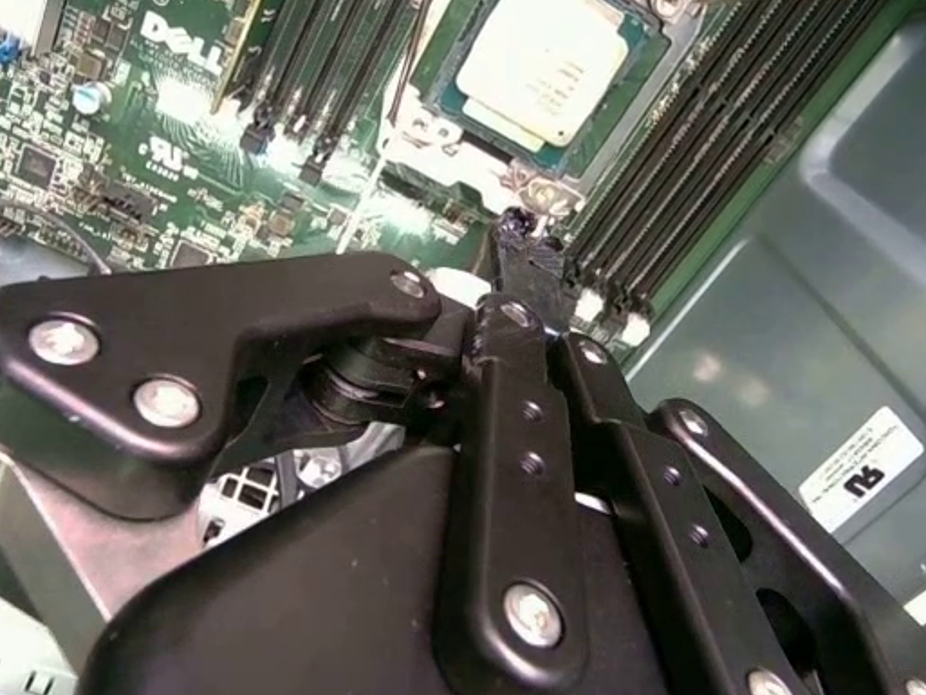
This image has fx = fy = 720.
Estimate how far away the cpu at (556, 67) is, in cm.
22.3
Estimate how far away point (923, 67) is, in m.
0.211
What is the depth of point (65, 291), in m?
0.075
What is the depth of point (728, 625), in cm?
7.4
